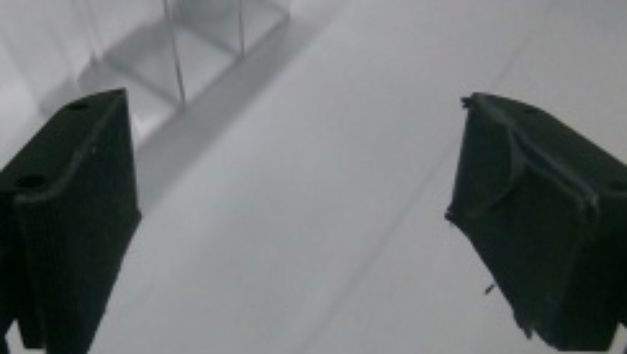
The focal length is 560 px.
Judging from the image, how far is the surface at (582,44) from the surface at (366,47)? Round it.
Around 4 inches.
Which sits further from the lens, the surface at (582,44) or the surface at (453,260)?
The surface at (582,44) is the farther one.
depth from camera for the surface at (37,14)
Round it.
7 inches.
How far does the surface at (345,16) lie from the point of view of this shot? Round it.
It's roughly 12 inches from the lens.
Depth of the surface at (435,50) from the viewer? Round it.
The camera is 11 inches from the surface at (435,50).
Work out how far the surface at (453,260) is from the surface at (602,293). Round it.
I'd say 5 inches.
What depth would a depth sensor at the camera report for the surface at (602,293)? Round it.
Close to 3 inches.
